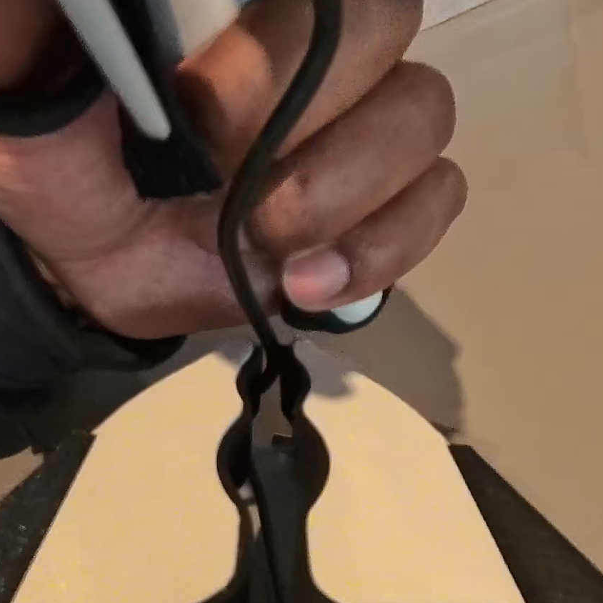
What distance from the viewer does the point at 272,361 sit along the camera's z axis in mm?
129

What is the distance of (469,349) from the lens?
21.6 centimetres

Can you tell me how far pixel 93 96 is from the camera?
0.079 metres

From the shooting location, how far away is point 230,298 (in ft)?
0.459

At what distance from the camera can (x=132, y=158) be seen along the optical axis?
0.325 ft

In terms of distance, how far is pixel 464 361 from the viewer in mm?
213

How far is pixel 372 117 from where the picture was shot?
11.1 cm

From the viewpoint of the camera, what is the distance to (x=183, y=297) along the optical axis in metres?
0.139

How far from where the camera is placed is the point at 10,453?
10.20 inches
